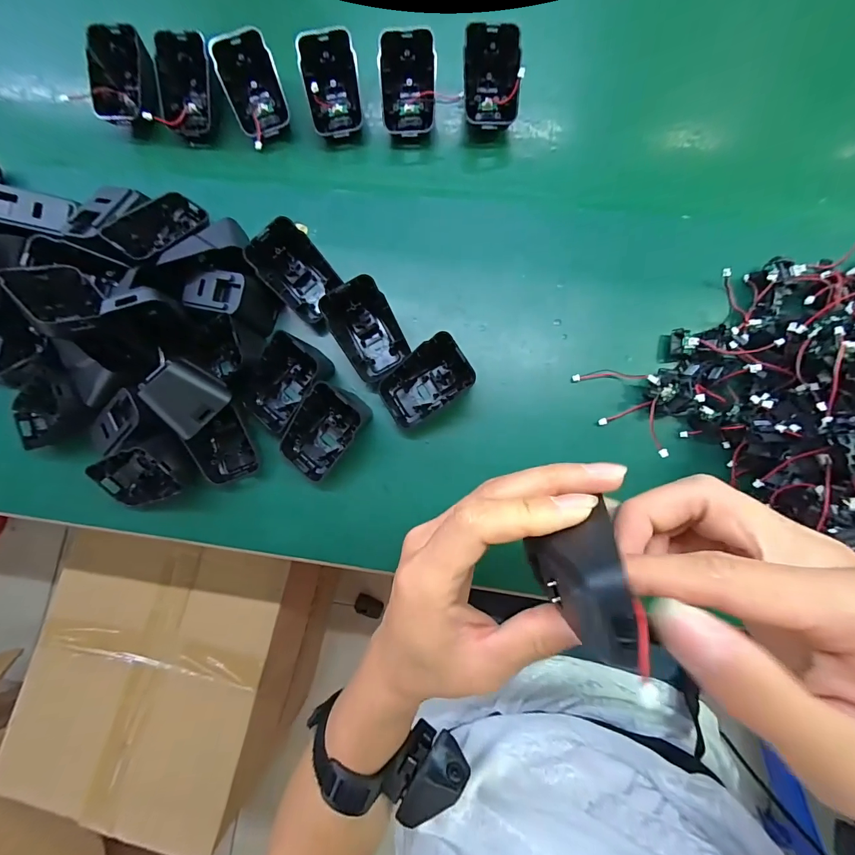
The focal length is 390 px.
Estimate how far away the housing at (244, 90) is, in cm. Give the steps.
Edges: (235, 30), (269, 138)
Actual span ≈ 9.2 cm
Apparent span = sqrt((269 - 235)^2 + (138 - 30)^2) = 113 px
Distance = focal length * actual span / apparent span = 390 * 9.2 / 113 = 31.8 cm
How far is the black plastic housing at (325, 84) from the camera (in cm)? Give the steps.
Edges: (322, 29), (338, 139)
Actual span ≈ 9.1 cm
Apparent span = sqrt((338 - 322)^2 + (139 - 29)^2) = 111 px
Distance = focal length * actual span / apparent span = 390 * 9.1 / 111 = 32.0 cm
